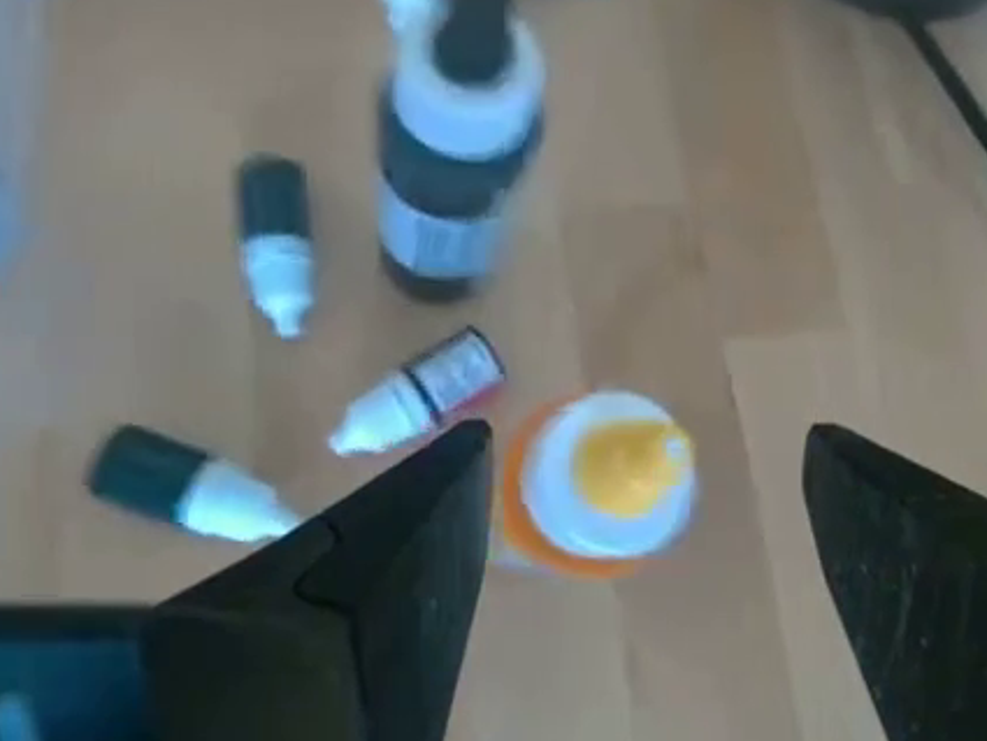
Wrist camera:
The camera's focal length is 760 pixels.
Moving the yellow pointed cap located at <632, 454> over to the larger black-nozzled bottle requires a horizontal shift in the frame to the left.
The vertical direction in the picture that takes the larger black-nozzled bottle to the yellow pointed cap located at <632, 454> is down.
